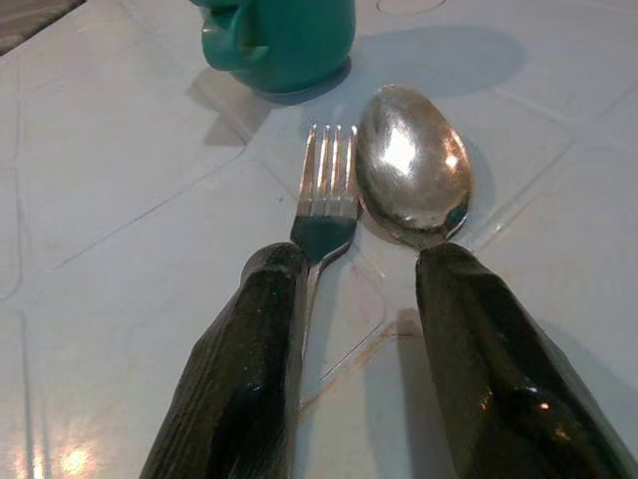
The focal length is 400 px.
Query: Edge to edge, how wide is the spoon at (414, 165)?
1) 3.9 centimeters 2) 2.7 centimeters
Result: 1
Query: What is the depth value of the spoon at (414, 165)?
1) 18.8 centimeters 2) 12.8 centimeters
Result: 2
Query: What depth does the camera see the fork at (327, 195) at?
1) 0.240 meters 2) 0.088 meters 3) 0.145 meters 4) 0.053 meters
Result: 3
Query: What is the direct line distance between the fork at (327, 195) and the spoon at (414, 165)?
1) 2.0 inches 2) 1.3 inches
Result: 2
